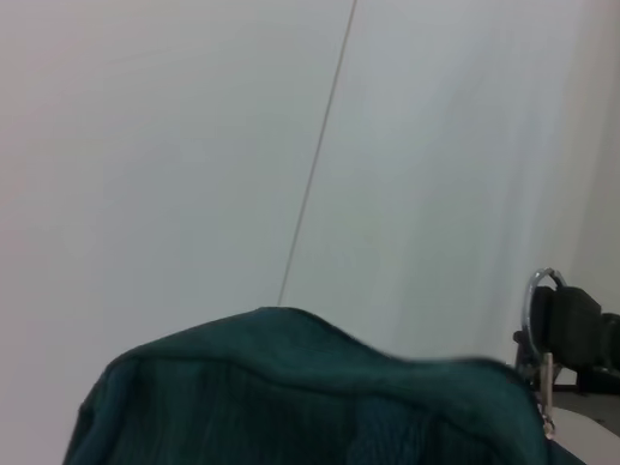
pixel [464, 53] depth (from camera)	88.8 cm
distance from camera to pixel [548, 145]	120.7 cm
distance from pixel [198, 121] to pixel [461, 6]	44.2 cm
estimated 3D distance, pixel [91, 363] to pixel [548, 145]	92.1 cm
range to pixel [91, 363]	50.0 cm
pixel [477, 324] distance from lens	108.4 cm
